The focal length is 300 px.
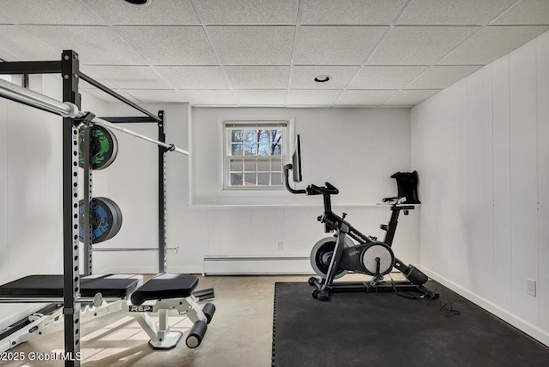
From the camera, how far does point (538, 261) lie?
7.16 ft

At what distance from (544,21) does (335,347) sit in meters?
2.64

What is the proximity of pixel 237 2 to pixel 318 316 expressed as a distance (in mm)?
2525

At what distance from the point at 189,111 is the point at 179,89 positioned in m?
0.63

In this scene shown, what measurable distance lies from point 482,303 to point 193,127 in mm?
3849

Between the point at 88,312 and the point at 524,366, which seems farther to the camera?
the point at 88,312

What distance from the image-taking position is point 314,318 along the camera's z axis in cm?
262

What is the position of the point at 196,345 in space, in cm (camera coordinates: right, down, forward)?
(-51, 106, 194)

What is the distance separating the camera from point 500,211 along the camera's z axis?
2.55 meters

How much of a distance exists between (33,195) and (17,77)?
3.35ft

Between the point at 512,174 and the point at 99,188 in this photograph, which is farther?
the point at 99,188

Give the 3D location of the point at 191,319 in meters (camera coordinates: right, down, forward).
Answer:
(-0.61, 1.00, 2.18)

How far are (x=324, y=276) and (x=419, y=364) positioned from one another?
4.58 ft

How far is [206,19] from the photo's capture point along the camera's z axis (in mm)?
1941

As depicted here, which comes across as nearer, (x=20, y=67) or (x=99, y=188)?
(x=20, y=67)

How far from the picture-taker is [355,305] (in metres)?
2.91

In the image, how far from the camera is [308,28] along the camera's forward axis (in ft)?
6.72

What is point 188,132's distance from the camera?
3.95 m

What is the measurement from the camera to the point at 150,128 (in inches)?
157

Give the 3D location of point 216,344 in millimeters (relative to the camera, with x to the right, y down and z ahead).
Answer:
(-435, 1207, 2225)

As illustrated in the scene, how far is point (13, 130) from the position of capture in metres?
2.42

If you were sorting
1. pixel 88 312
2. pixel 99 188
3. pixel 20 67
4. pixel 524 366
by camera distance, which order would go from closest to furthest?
pixel 20 67 → pixel 524 366 → pixel 88 312 → pixel 99 188

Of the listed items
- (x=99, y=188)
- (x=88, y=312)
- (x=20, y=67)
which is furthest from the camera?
(x=99, y=188)
